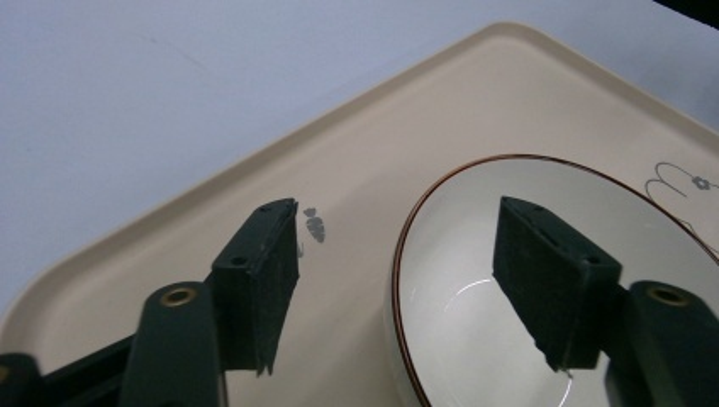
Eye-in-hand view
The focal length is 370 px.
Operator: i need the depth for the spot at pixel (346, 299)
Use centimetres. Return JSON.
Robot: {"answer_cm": 16.5}
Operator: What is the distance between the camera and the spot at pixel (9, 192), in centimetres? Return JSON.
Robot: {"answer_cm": 17.2}
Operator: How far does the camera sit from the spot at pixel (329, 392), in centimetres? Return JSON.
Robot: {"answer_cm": 14.3}
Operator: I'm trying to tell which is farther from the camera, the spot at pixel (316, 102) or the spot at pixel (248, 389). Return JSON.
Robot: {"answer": "spot at pixel (316, 102)"}
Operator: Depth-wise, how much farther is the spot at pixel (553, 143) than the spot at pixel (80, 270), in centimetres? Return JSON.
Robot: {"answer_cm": 9.3}
